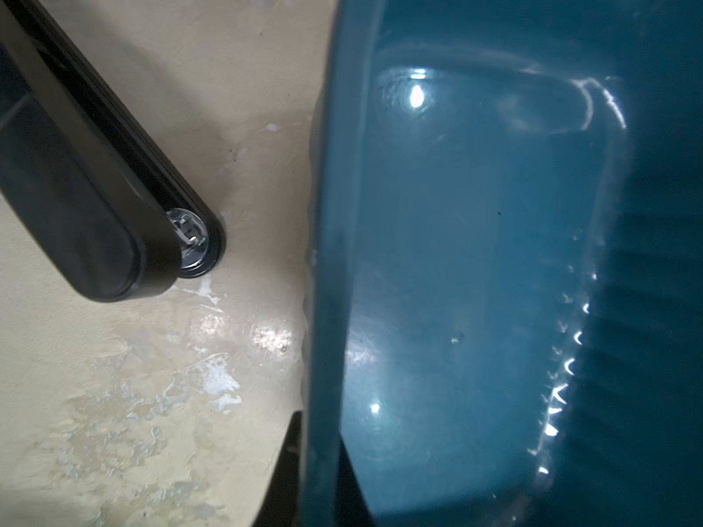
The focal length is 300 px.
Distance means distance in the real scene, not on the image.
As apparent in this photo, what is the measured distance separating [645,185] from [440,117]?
0.327 ft

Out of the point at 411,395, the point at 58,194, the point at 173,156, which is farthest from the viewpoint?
the point at 411,395

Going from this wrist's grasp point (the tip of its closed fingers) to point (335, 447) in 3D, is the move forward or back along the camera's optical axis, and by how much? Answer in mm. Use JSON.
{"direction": "back", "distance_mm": 31}

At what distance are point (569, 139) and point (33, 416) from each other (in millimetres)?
317

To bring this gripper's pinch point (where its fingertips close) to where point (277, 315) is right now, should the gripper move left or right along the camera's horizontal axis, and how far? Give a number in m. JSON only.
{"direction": "left", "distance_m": 0.032}

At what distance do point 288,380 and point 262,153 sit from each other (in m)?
0.124

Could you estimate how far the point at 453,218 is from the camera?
14.5 centimetres

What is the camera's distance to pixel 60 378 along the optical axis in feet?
0.491

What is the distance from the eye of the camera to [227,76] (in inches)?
5.35

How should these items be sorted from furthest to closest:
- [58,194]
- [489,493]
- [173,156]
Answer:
[489,493] > [173,156] > [58,194]

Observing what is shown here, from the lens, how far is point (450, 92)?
13.3cm

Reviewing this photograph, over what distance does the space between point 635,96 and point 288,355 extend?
0.666 ft

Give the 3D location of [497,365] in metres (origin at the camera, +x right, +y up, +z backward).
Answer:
(0.076, -0.050, -0.169)

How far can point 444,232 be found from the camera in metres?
0.145

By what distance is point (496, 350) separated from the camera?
16.7 cm

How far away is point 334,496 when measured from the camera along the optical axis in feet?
0.207

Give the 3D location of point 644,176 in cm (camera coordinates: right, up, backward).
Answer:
(13.2, 3.8, -15.2)

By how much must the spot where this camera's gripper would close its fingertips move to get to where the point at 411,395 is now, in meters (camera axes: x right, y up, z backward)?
(0.043, -0.018, -0.069)

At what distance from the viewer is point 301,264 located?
16.3cm

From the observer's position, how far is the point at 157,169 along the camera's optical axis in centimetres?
13.1

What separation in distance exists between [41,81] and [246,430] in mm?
185

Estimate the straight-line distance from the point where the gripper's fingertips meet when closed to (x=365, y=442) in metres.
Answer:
0.086

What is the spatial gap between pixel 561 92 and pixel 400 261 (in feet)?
0.325

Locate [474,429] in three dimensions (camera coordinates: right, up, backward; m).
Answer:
(0.067, -0.086, -0.176)

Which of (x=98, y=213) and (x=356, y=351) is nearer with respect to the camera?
(x=98, y=213)

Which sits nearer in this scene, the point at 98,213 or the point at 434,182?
the point at 98,213

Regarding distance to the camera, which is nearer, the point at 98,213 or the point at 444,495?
the point at 98,213
